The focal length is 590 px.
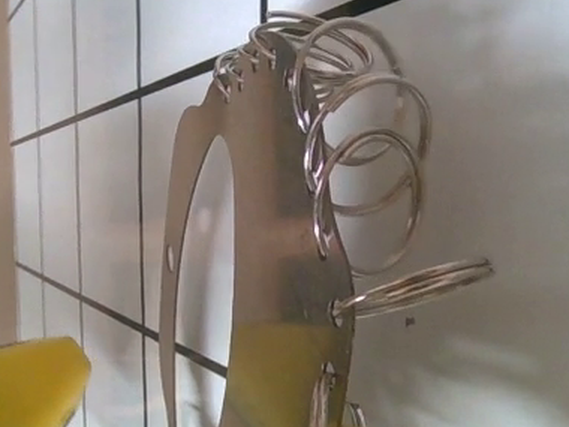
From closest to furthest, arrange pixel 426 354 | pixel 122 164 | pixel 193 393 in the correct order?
pixel 426 354 < pixel 193 393 < pixel 122 164

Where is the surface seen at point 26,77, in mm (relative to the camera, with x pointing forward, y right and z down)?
(450, -190, -100)

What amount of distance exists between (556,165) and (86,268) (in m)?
0.281

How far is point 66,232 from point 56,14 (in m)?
0.132

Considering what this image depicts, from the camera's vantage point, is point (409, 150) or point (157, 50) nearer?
point (409, 150)

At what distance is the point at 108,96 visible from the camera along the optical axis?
287 mm

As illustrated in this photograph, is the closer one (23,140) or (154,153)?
(154,153)

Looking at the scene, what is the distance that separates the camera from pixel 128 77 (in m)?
0.264

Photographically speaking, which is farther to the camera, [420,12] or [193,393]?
[193,393]

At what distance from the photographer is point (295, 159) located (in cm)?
12.1

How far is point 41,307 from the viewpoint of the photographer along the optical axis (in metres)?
0.428

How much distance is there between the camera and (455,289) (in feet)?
0.366

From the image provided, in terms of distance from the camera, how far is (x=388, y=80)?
126 mm

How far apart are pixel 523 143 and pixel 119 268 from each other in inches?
8.65

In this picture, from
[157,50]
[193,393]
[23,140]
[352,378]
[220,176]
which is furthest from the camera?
[23,140]

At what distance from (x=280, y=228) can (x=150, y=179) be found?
0.132 meters

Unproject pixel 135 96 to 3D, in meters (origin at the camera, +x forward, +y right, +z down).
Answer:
(0.256, -0.063, -0.049)

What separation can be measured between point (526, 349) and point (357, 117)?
6.3 centimetres

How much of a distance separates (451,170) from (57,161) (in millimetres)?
315

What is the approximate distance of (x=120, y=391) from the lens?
28.4 centimetres

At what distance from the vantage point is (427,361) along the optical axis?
0.118 m

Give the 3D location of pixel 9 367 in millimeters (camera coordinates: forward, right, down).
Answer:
(217, -101, 57)

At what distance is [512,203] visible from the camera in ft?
0.333
